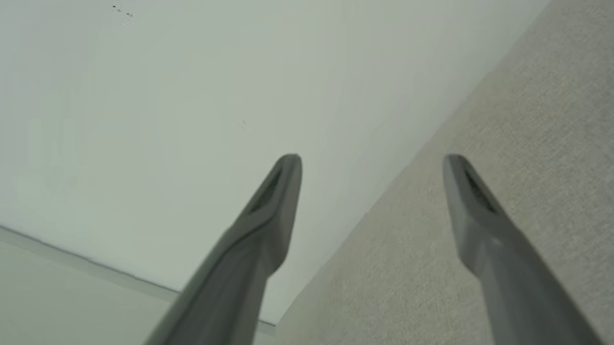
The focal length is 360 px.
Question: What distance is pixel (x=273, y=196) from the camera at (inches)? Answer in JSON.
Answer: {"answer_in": 3.7}

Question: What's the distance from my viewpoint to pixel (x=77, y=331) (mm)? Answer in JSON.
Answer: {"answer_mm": 974}

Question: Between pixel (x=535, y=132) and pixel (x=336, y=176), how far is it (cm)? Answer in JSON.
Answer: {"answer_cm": 53.7}

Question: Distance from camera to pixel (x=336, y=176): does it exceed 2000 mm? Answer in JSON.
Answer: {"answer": false}

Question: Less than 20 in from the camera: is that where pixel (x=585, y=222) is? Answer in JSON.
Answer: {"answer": true}

